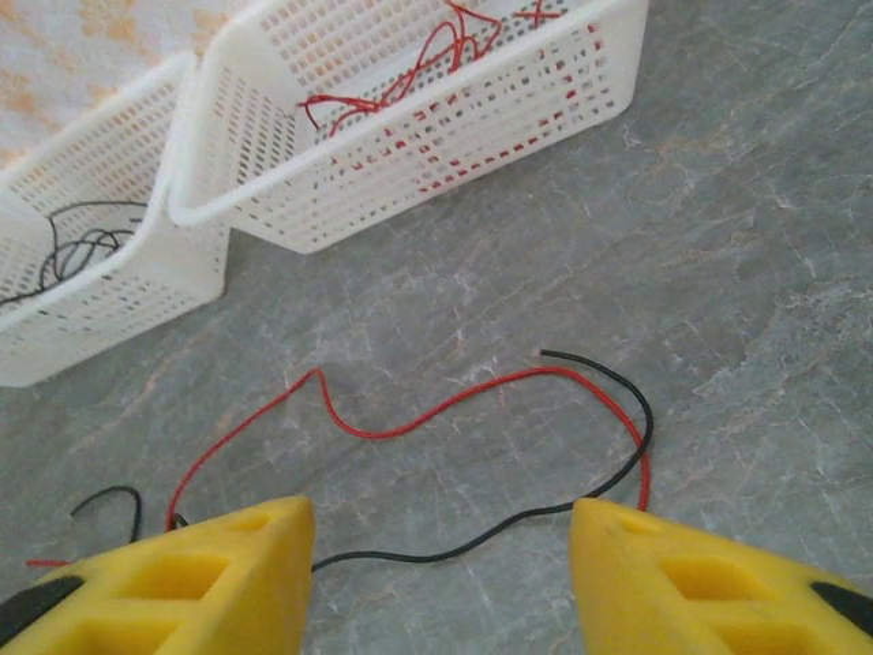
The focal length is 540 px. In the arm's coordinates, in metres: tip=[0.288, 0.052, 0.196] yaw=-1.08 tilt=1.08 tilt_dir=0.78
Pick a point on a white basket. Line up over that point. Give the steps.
White basket: pixel (416, 156)
Spot straight below the gripper: (638, 601)
Gap right in the picture ≈ -0.079 m
Gap up in the picture ≈ 0.252 m
Picture right, in the arm's axes = (cos(yaw), sin(yaw)) = (cos(-1.08), sin(-1.08)) = (0.471, -0.882)
Picture up, in the arm's axes = (-sin(yaw), cos(yaw)) = (0.882, 0.471)
Move = gap right · picture right + gap up · picture up = -0.079 · (0.471, -0.882) + 0.252 · (0.882, 0.471) = (0.185, 0.188) m
Goal = tip + move = (0.288, 0.052) + (0.185, 0.188) = (0.473, 0.240) m
Length of the move = √(0.185² + 0.188²) = 0.264 m
Already lined up (within 0.02 m)? 0.264 ≥ 0.02, so no
